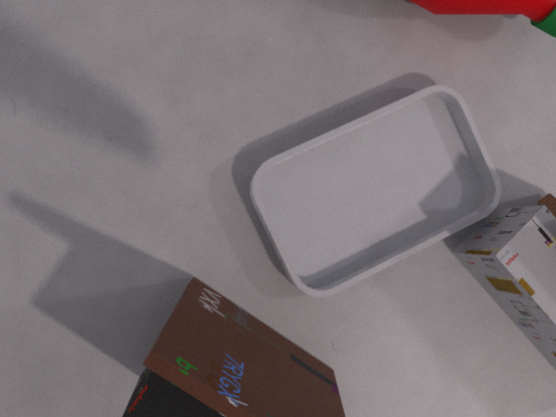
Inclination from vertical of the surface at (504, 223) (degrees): 0
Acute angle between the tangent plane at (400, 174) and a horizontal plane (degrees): 0
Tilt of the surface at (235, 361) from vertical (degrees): 13
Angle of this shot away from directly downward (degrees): 8
